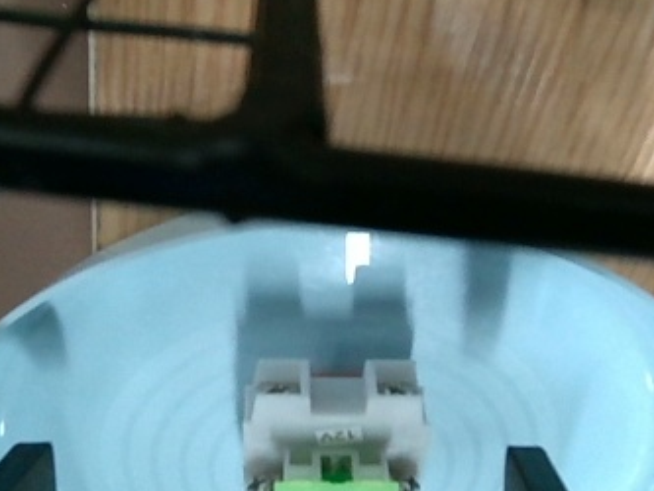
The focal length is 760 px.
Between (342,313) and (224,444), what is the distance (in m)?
0.054

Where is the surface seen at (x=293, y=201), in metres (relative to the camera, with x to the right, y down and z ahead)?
(-0.002, -0.003, 0.043)

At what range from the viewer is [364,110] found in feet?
0.432

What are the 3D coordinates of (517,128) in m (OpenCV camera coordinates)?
(0.034, -0.021, 0.136)

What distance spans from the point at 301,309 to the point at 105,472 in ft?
0.248

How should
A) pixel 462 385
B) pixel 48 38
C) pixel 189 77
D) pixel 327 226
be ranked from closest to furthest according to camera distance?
1. pixel 327 226
2. pixel 189 77
3. pixel 462 385
4. pixel 48 38

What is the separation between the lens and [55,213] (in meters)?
0.341

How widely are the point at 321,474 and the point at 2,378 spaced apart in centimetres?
6.9

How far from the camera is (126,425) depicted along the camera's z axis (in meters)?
0.183

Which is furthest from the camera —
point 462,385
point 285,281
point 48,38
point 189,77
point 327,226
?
point 48,38

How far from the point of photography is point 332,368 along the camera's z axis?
0.165 m

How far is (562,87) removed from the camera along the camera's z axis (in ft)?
0.430

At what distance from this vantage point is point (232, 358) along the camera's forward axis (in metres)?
0.168

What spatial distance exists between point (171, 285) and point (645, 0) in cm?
10.0

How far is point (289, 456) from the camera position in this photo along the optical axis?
155mm

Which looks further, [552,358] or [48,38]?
[48,38]

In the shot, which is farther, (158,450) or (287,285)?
(158,450)

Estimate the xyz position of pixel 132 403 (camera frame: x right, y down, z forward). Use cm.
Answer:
(-4.5, 3.6, 17.8)

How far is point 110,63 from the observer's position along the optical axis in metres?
0.128

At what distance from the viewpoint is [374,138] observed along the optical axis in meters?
0.135

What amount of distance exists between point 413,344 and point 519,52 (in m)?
0.068

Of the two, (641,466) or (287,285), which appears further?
(641,466)

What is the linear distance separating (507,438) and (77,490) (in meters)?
0.109
